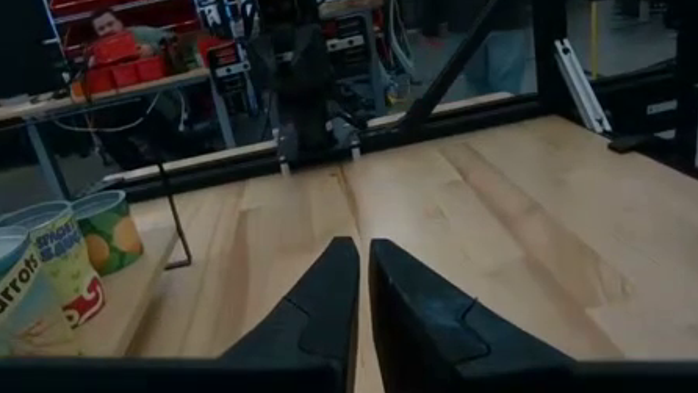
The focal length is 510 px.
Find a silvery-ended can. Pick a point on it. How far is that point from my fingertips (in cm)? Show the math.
Where the fingertips would meet: pixel (373, 268), depth ≈ 11.0 cm
Silvery-ended can: pixel (46, 219), depth ≈ 36.7 cm
Ahead = object depth - fingertip depth = 36.7 - 11.0 = 25.7 cm
Right of the fingertips ≈ -21.4 cm
Down from the fingertips ≈ 1.0 cm
Total distance = √(ahead² + right² + down²) = √(25.7² + (-21.4)² + 1.0²) = 33.5 cm
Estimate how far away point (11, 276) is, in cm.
28.2
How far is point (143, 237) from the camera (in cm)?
51.6
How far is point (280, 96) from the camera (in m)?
0.731
